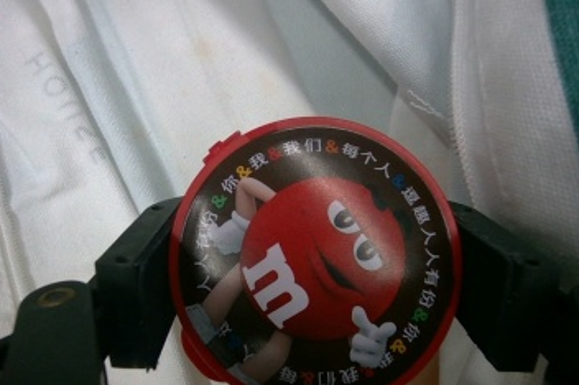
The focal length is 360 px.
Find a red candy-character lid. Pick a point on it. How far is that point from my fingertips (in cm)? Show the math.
Where the fingertips would meet: pixel (302, 217), depth ≈ 11.2 cm
Red candy-character lid: pixel (316, 255), depth ≈ 6.7 cm
Ahead = object depth - fingertip depth = 6.7 - 11.2 = -4.5 cm
Right of the fingertips ≈ -0.1 cm
Down from the fingertips ≈ 0.4 cm
Straight-line distance = sqrt(ahead^2 + right^2 + down^2) = sqrt((-4.5)^2 + (-0.1)^2 + 0.4^2) = 4.5 cm
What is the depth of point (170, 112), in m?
0.157
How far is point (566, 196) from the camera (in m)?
0.072
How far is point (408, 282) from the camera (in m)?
0.067
